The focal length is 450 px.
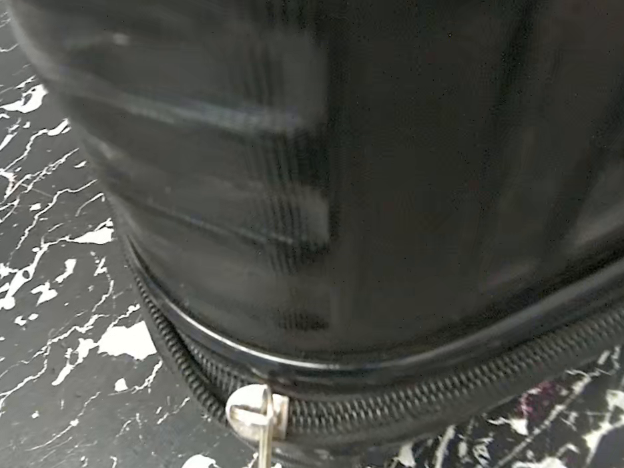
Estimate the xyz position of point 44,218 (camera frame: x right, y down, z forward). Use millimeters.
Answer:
(-171, -9, 270)

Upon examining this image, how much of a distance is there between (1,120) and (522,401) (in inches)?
15.10

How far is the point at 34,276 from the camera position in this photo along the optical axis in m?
0.245

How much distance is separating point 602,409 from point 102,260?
0.837ft

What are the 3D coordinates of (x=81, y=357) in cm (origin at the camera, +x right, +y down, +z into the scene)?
(-11.9, 5.9, 21.7)

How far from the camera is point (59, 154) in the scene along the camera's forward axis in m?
0.302

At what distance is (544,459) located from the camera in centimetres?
18.7

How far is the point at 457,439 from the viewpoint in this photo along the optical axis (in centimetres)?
19.2

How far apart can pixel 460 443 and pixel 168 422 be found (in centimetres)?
12.8

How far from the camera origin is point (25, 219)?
0.270 metres

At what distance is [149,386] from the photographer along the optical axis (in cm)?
20.8

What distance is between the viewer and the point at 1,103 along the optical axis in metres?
0.340

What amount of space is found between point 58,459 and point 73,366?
4.1 cm

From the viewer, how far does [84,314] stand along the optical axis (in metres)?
0.231

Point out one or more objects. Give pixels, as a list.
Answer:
- zipper track (478, 384)
- zipper slider (255, 411)
